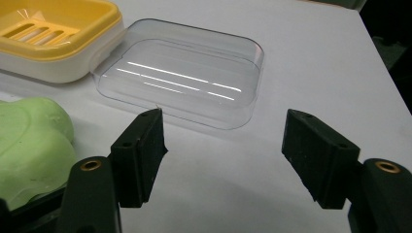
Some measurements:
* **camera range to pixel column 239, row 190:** 12 cm
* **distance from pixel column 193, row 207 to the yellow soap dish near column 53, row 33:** 22 cm
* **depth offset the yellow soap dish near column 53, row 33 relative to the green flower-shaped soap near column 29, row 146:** 11 cm
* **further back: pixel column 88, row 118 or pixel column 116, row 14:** pixel column 116, row 14
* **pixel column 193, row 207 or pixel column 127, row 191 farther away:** pixel column 193, row 207
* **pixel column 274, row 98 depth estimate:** 18 cm
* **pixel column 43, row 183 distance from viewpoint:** 10 cm
